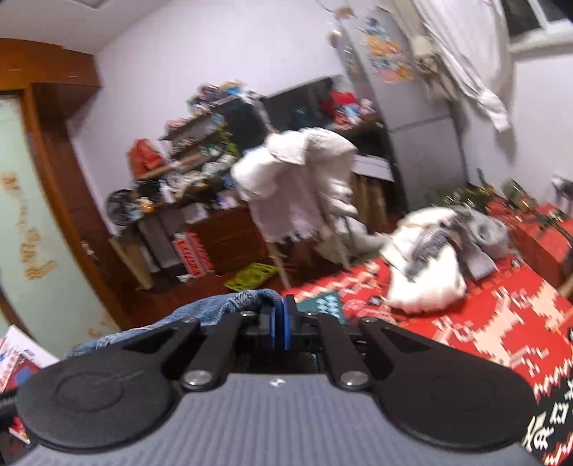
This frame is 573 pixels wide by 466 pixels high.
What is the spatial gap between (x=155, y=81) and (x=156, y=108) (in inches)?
10.38

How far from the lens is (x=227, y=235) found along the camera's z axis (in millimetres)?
2022

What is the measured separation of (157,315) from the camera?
74.55 inches

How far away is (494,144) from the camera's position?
1.097 meters

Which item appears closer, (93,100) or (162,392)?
(162,392)

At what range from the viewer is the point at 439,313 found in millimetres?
329

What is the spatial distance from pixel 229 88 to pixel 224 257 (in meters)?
1.318

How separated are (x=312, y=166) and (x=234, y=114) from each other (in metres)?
0.912

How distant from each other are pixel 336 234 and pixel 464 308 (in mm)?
876

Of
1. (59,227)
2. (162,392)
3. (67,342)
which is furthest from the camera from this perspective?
(59,227)

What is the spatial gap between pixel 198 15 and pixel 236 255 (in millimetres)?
2185

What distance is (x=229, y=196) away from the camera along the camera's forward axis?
194.4cm

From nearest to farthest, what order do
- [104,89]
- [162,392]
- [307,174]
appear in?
[162,392]
[307,174]
[104,89]

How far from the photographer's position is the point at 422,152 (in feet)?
4.786

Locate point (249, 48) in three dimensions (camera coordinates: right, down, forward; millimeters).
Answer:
(-220, -1535, 1780)

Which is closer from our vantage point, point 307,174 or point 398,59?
point 307,174

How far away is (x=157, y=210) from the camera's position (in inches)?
82.27

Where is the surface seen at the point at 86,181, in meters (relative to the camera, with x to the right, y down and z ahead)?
(-2.033, -0.579, 2.272)

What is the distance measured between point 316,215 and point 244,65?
154.2 centimetres

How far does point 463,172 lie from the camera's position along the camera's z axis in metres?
1.473

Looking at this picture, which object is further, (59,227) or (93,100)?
(93,100)

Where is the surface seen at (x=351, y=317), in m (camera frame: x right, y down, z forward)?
(0.124, 0.135, 0.418)

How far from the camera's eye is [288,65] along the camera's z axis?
71.27 inches
